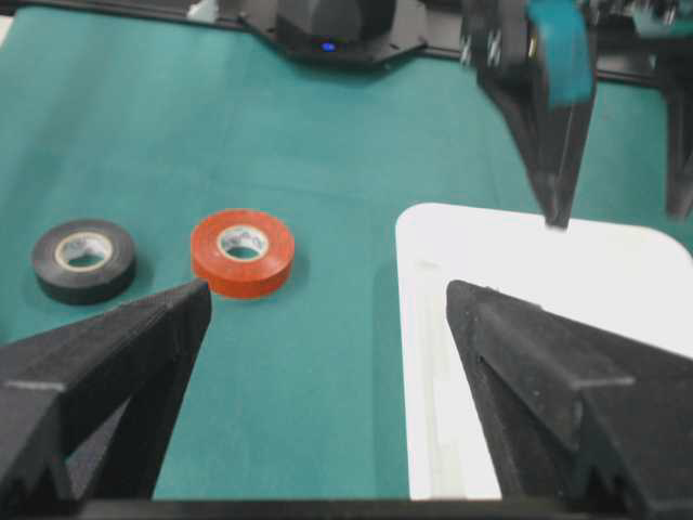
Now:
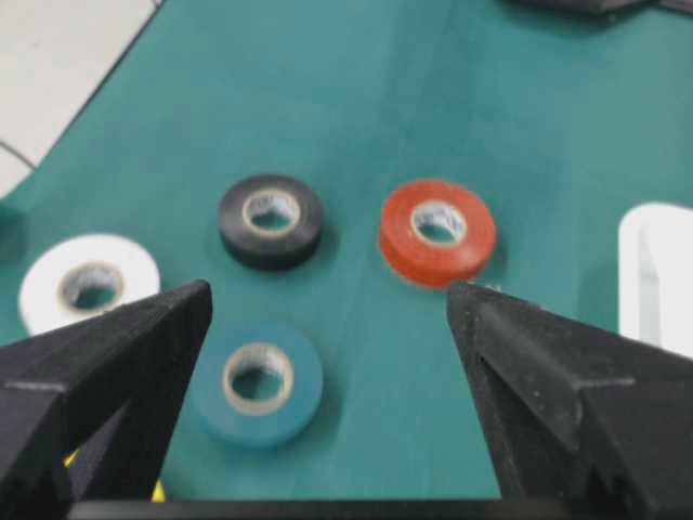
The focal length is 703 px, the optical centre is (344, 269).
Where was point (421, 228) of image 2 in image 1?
[227, 248]
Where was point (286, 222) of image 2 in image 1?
[99, 258]
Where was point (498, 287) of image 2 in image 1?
[302, 292]
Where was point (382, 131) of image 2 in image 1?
[188, 175]
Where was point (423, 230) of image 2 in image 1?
[229, 250]
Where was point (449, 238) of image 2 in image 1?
[254, 254]
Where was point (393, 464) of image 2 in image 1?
[217, 451]
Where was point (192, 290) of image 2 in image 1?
on the gripper
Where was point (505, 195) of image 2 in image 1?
[303, 216]
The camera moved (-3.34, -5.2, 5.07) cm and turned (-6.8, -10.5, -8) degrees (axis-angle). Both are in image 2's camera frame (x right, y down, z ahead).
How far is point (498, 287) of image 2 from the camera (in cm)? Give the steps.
Match in image 1: (302, 292)
Lens distortion: small
With the camera's turn undone = (302, 292) rotated by (6.8, 10.5, 8) degrees = (434, 211)
Shift in y = 211 - 287 = -76 px
Pixels from centre = 211 - 269 = -58 px
Depth = (focal length · move down - pixels from centre · move ahead) / shift = (703 · (-5.2) - (-58) · 5.07) / (-76) = (-3655.6 - (-294.06)) / (-76) = -3361.54 / (-76) = 44.2 cm
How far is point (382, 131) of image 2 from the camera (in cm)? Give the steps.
Match in image 1: (188, 175)
Lens distortion: small
With the camera's turn undone = (188, 175) rotated by (6.8, 10.5, 8) degrees = (337, 79)
Shift in y = 79 - 131 = -52 px
Pixels from centre = 79 - 269 = -190 px
Depth = (focal length · move down - pixels from centre · move ahead) / shift = (703 · (-5.2) - (-190) · 5.07) / (-52) = (-3655.6 - (-963.3)) / (-52) = -2692.3 / (-52) = 51.8 cm
